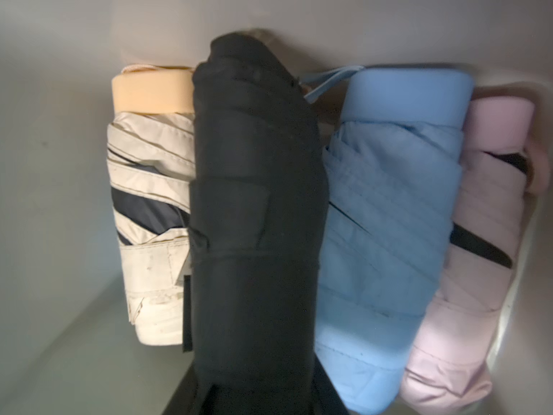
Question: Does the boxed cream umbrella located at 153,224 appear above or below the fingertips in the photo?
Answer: above

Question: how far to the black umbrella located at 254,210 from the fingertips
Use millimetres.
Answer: approximately 60 mm

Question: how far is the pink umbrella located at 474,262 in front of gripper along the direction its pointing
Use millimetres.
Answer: approximately 32 mm

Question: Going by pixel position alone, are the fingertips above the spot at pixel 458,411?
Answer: yes

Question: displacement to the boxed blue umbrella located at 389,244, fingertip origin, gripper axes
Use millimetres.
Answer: 61 mm right, 27 mm up, 30 mm forward

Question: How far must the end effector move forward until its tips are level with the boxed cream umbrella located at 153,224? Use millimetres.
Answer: approximately 61 mm

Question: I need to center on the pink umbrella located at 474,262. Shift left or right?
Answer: right

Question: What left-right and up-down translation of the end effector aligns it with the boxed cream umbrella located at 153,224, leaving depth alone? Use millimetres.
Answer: 59 mm left, 19 mm up

